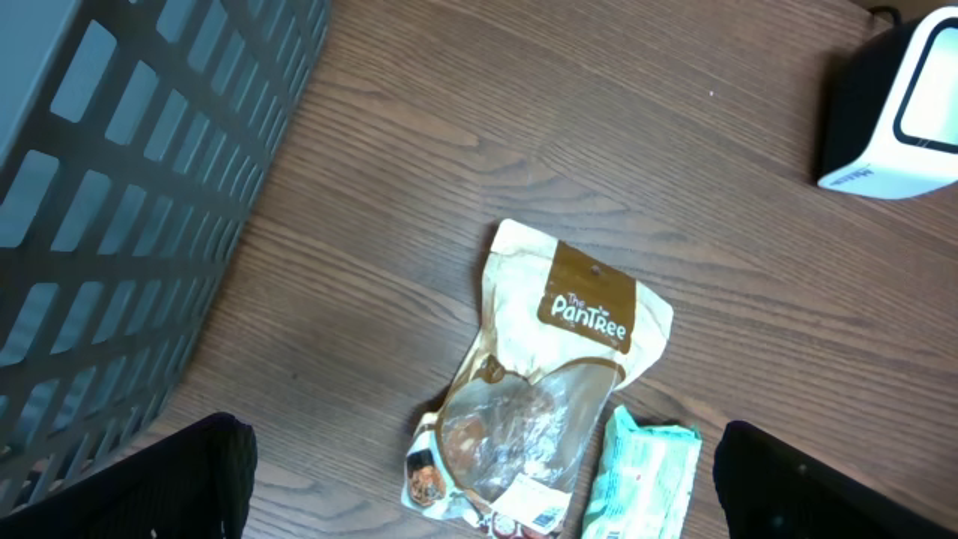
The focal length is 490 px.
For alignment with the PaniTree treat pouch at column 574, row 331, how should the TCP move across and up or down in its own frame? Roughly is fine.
0.06m right / 0.11m down
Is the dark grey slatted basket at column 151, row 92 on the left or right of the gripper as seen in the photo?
Left
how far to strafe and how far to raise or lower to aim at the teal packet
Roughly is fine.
0.12m right / 0.24m down
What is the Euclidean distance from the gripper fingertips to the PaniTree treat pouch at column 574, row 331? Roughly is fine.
0.24m
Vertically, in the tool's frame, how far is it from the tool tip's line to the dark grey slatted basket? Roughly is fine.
0.05m up
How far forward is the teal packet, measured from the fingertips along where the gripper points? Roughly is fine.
0.18m
